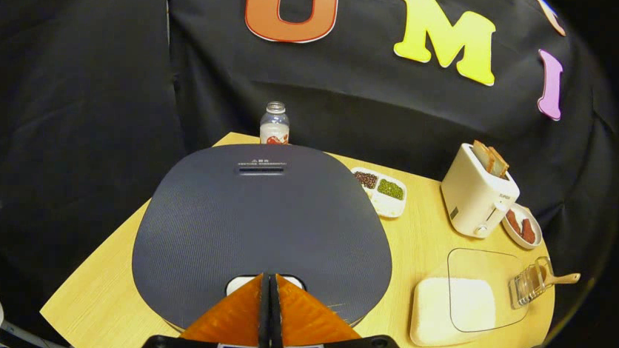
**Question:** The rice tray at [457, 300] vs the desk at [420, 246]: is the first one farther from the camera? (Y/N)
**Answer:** N

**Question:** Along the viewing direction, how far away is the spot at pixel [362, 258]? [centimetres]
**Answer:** It's about 16.3 cm away.

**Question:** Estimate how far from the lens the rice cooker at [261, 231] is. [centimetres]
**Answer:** Maybe 16.9 cm.

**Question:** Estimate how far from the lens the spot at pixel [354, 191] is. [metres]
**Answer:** Roughly 0.223 m from the viewpoint.

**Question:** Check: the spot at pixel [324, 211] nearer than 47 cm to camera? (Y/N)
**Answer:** Y

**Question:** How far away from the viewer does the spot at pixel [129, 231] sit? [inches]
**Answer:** 13.2 in or so.

